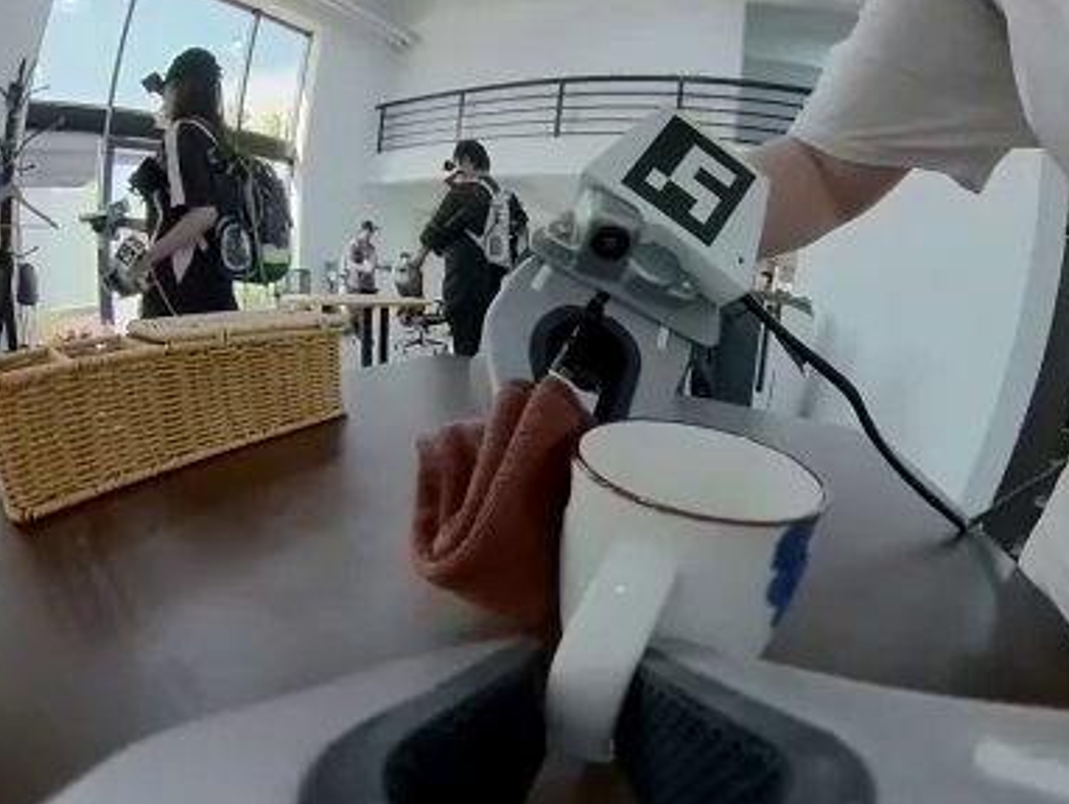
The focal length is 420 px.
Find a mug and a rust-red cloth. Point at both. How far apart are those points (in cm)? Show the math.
Mug: at (687, 522), depth ≈ 10.2 cm
Rust-red cloth: at (493, 483), depth ≈ 11.6 cm
Gap in the image plane ≈ 5.1 cm
Depth gap = 11.6 - 10.2 = 1.4 cm
Total distance = √(gap in the image plane² + depth gap²) = √(5.1² + 1.4²) = 5.3 cm
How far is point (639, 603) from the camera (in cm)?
9.5
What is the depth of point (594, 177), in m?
0.167
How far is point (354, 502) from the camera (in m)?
0.252
